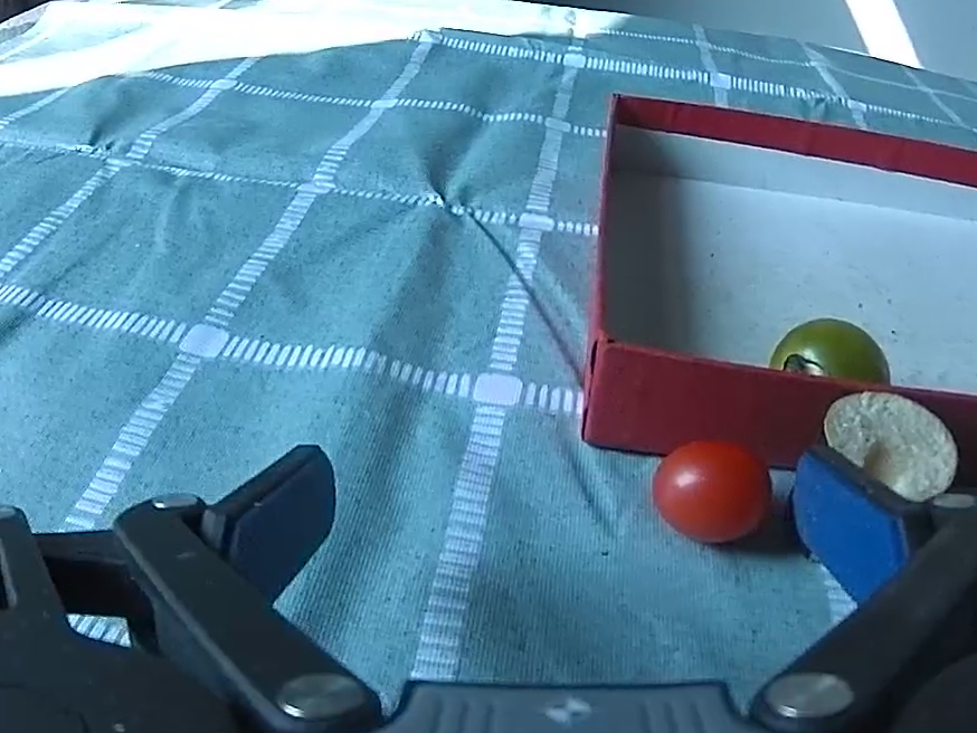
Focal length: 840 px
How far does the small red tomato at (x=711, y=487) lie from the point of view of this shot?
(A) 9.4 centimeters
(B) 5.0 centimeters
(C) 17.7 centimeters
C
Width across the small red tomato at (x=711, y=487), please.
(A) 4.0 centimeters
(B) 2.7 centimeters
B
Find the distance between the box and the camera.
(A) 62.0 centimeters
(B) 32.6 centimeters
B
